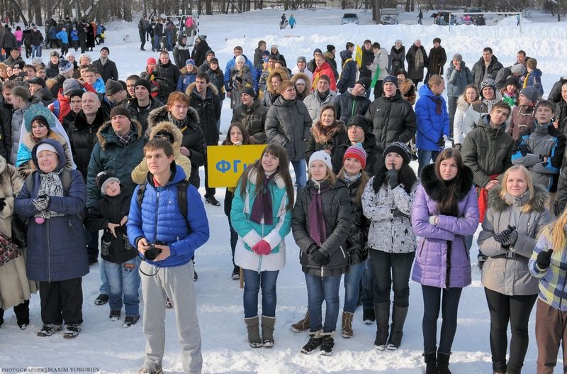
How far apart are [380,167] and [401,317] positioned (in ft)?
4.35

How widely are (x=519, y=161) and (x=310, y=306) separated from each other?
305cm

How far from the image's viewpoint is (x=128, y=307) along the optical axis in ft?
17.7

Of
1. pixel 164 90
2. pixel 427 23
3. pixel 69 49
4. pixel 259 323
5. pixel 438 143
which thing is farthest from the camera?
pixel 427 23

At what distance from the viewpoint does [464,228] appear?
443 centimetres

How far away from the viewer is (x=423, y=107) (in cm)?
828

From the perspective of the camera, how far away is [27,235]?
5.06 m

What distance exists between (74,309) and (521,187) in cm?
397

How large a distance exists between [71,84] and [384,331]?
517cm

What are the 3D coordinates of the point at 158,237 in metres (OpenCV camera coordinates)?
(-0.96, 0.39, 4.35)

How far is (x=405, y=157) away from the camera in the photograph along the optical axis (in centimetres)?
491

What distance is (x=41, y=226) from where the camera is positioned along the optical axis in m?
4.98

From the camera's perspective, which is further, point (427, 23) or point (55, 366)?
point (427, 23)

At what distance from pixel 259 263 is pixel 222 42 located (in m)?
28.6

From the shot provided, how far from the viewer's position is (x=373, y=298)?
5359mm

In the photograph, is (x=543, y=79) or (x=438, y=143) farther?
(x=543, y=79)

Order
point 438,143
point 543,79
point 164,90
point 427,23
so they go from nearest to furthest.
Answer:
point 438,143 → point 164,90 → point 543,79 → point 427,23

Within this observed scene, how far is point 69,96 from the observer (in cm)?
723

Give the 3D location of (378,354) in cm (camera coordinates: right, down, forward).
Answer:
(83, 145, 491)

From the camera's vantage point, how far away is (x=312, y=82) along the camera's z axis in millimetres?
12766

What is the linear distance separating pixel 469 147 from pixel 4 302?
4915mm

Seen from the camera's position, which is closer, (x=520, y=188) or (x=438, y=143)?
(x=520, y=188)

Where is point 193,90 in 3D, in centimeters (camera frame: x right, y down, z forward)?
(-133, -142, 834)
